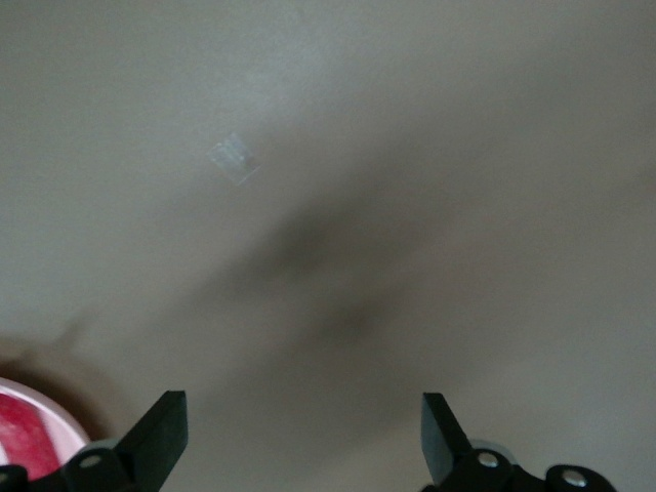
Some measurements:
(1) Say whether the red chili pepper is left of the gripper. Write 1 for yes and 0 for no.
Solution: 1
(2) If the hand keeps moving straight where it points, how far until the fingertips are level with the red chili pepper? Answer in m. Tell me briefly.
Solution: Roughly 0.127 m.
